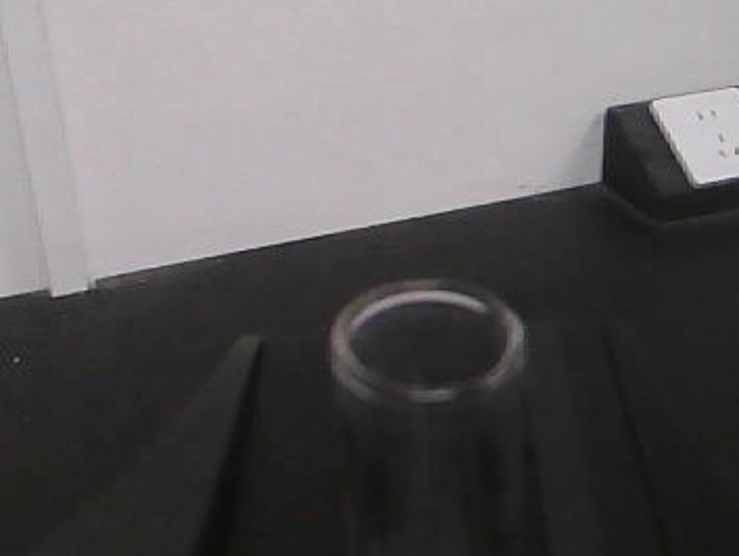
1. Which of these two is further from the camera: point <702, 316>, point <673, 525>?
point <702, 316>
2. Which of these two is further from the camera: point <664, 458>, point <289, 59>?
point <289, 59>
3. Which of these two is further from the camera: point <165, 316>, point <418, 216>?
point <418, 216>
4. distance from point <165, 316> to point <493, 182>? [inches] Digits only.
11.3
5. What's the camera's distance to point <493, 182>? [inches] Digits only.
33.0
